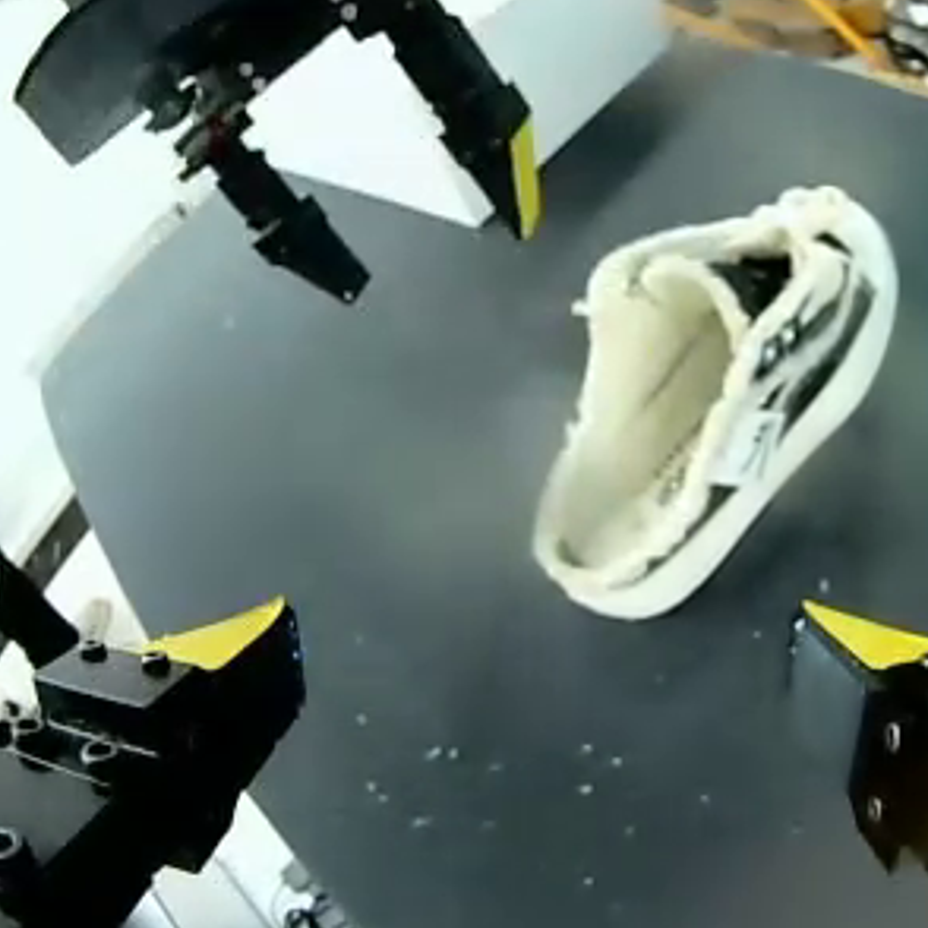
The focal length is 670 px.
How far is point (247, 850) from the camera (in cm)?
81.3
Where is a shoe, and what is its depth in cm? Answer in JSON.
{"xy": [740, 336], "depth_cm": 25.1}
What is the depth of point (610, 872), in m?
0.230
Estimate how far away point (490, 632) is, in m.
0.312
